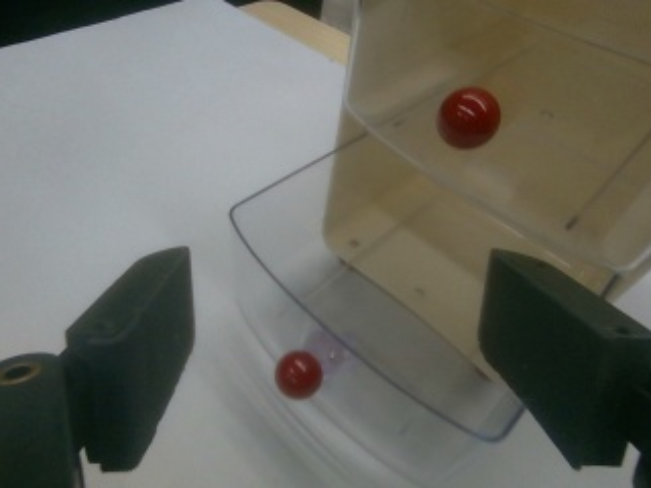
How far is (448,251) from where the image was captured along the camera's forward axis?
25.8 centimetres

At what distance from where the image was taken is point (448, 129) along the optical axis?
0.127 metres

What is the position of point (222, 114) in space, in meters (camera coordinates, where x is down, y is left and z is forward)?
(-0.104, 0.083, 0.352)

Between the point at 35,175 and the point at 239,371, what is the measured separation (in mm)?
198

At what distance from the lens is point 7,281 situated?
23.0 centimetres

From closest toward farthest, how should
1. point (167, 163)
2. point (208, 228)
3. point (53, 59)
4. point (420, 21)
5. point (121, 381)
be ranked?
point (121, 381)
point (420, 21)
point (208, 228)
point (167, 163)
point (53, 59)

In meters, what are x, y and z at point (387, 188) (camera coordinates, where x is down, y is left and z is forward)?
(-0.034, -0.038, 0.274)

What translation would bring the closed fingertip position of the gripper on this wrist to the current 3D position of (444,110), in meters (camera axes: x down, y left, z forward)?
(-0.044, -0.031, 0.013)

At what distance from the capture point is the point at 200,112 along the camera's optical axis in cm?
35.0

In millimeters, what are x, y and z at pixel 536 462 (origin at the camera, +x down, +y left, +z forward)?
(100, -96, 208)

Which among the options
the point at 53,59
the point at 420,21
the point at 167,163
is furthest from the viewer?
the point at 53,59

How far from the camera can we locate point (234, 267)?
0.256m

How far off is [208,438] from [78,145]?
0.232m

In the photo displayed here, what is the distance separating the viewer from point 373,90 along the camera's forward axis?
0.184 meters

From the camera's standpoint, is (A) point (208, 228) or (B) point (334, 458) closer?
(B) point (334, 458)

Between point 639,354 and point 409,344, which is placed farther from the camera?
point 409,344

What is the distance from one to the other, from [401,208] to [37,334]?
212 mm

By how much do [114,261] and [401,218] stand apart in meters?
0.170

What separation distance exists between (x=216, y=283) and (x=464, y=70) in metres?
0.171

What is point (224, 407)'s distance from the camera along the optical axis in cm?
20.4

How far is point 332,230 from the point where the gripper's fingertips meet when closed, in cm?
14.2

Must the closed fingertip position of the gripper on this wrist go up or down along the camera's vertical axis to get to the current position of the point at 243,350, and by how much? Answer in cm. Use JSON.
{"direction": "down", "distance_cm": 4.8}

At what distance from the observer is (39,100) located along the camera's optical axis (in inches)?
13.25

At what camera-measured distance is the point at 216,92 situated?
1.217 feet

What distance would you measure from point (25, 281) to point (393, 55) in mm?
221

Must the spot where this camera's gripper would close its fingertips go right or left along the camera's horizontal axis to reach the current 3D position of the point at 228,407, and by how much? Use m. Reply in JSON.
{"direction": "left", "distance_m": 0.047}

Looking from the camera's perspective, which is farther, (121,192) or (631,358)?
(121,192)
